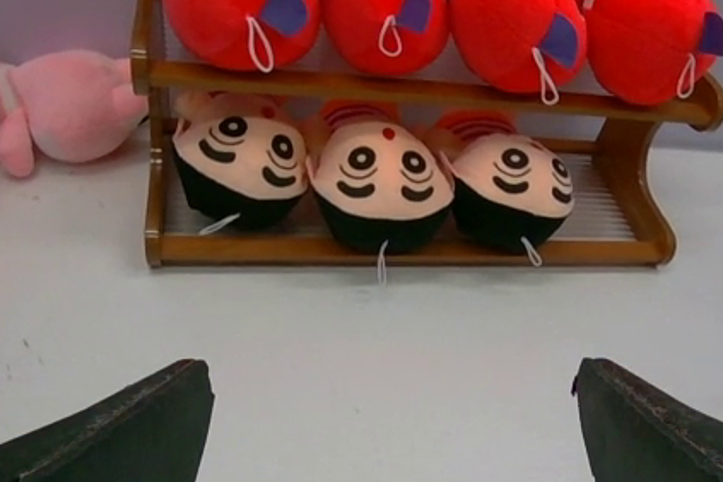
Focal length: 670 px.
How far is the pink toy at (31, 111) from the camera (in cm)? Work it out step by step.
Physical size ≈ 9.1 cm
Endpoints: (30, 61), (33, 167)
Apparent size = √((33 - 30)² + (167 - 61)²) = 106 px
Distance from the camera = focal length · physical size / apparent size = 670 · 9.1 / 106 = 57.5 cm
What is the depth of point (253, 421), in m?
0.475
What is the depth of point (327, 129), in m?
0.572
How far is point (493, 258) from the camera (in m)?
0.610
